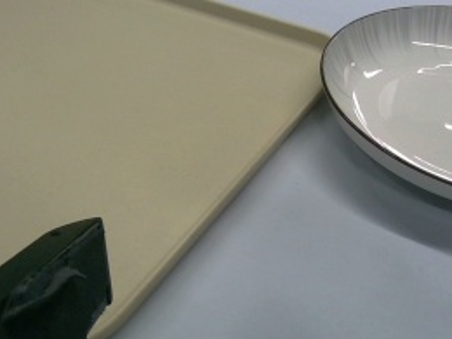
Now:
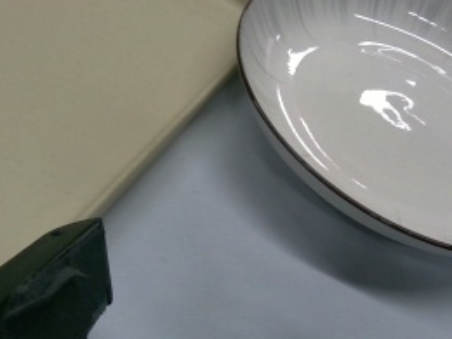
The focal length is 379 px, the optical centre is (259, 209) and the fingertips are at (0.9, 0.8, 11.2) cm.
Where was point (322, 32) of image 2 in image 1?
[389, 59]
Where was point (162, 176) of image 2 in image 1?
[270, 175]
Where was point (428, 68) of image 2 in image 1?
out of view
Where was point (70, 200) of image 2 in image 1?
[198, 202]
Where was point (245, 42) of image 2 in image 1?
[327, 72]
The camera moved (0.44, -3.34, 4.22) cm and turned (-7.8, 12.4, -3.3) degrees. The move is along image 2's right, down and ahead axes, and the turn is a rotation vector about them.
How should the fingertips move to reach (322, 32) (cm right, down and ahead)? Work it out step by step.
Match in image 1: (389, 59)
Lens distortion: small
Corrected for the turn = (389, 59) rotated by (7.8, -12.4, 3.3) degrees = (317, 11)
Parallax in y = 11 - 32 = -21 px
Pixels from centre = 11 - 209 = -198 px
Depth = (focal length * move down - pixels from centre * move ahead) / parallax = (379 * (-3.34) - (-198) * 4.22) / (-21) = (-1265.86 - (-835.56)) / (-21) = -430.3 / (-21) = 20.5 cm
Right of the camera = (x - centre x) * depth / focal length = (322 - 259) * 20.5 / 379 = 3.4 cm
Down from the camera = (y - centre y) * depth / focal length = (32 - 209) * 20.5 / 379 = -9.6 cm
From the fingertips = (right, down, depth) - fingertips = (3.4, -9.6, 20.5) - (0.9, 0.8, 11.2) = (2.5, -10.4, 9.3) cm
Between the fingers? no
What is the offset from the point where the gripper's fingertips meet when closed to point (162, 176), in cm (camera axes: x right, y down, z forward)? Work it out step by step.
Match in image 1: (270, 175)
Lens distortion: small
Corrected for the turn = (270, 175) rotated by (7.8, -12.4, 3.3) degrees = (190, 119)
Parallax in y = 119 - 176 = -57 px
Pixels from centre = 119 - 209 = -90 px
Depth = (focal length * move down - pixels from centre * move ahead) / parallax = (379 * (-3.34) - (-90) * 4.22) / (-57) = (-1265.86 - (-379.8)) / (-57) = -886.06 / (-57) = 15.5 cm
Right of the camera = (x - centre x) * depth / focal length = (162 - 259) * 15.5 / 379 = -4.0 cm
Down from the camera = (y - centre y) * depth / focal length = (176 - 209) * 15.5 / 379 = -1.3 cm
From the fingertips = (right, down, depth) - fingertips = (-4.0, -1.3, 15.5) - (0.9, 0.8, 11.2) = (-4.9, -2.1, 4.3) cm
Between the fingers? no
